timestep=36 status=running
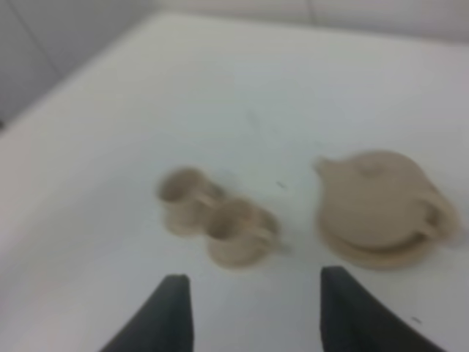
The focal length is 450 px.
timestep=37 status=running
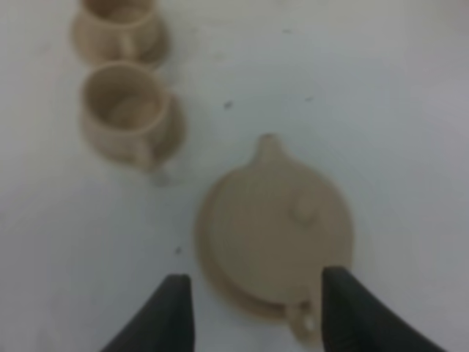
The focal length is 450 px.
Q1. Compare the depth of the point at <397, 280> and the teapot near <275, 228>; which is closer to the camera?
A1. the teapot near <275, 228>

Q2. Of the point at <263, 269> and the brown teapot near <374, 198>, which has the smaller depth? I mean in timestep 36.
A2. the brown teapot near <374, 198>

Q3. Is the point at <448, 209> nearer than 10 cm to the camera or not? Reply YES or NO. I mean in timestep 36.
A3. NO

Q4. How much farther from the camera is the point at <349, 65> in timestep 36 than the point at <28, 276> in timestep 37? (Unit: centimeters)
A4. 31.5 cm

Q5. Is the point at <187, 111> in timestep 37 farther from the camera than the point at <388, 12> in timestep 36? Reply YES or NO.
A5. NO

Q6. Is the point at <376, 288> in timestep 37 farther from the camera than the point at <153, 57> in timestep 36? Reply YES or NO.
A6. NO

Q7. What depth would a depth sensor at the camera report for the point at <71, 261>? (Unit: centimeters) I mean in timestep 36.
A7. approx. 51.9 cm

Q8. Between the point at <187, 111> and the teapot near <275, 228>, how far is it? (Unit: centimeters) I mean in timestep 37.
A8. approx. 14.1 cm

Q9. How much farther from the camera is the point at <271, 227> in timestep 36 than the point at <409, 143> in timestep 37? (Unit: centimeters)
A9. 8.6 cm

